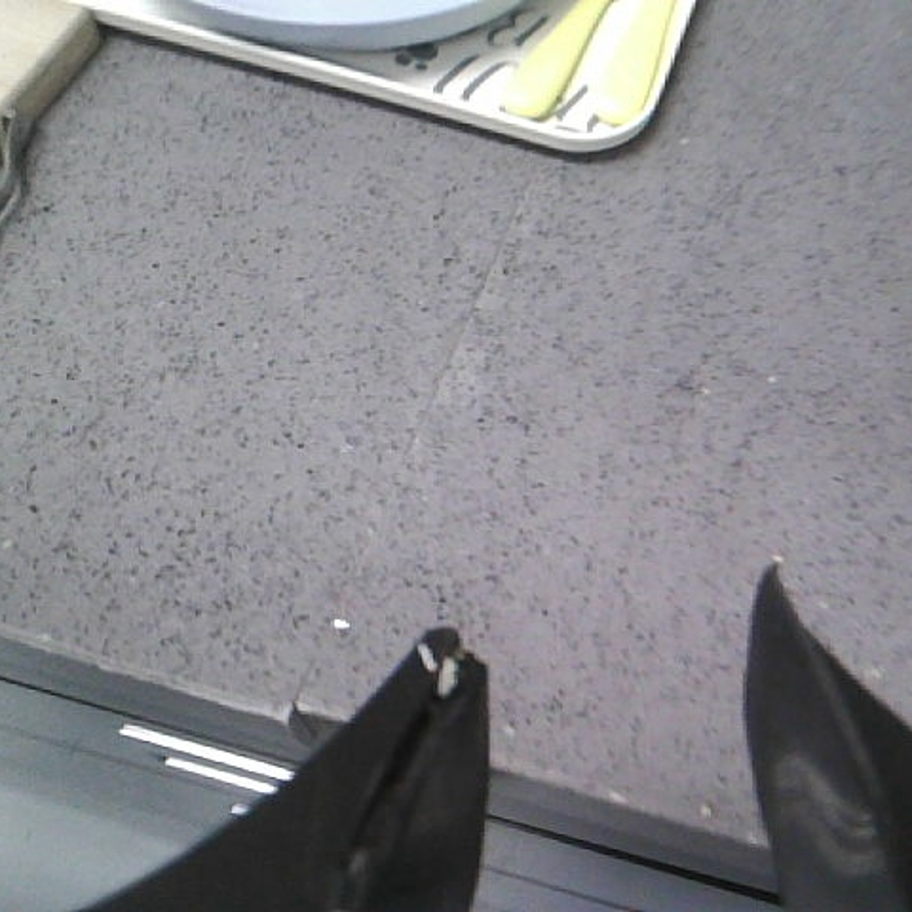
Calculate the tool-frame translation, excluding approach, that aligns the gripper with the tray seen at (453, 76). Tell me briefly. Move 65 mm to the left and 73 mm up.
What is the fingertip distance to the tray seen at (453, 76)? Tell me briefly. Roughly 344 mm.
